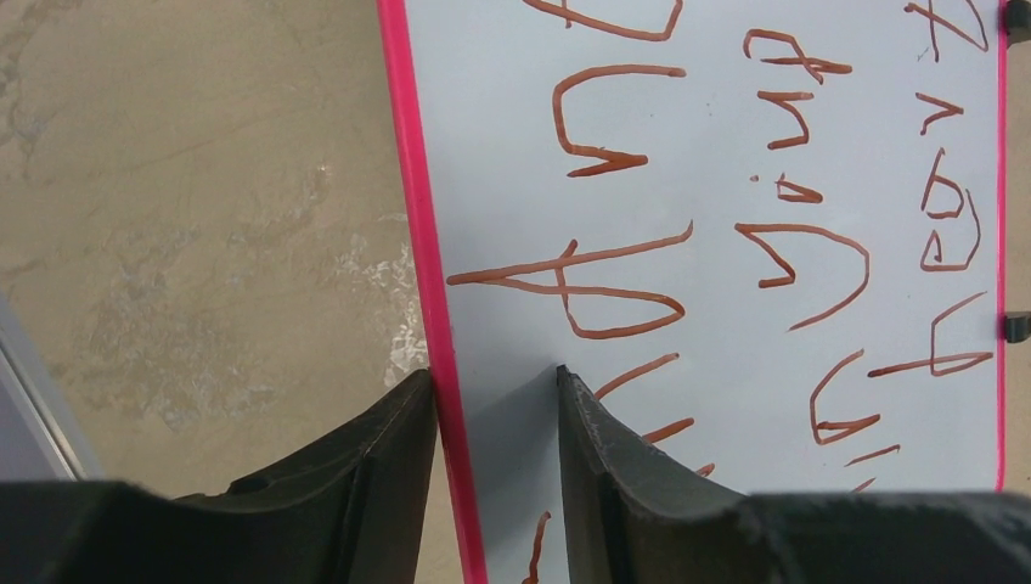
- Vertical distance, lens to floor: 305 mm
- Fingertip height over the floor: 161 mm
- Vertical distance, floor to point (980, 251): 47 mm
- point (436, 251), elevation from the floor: 170 mm
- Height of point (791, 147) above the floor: 108 mm
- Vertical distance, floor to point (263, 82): 0 mm
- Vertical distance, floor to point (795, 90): 106 mm
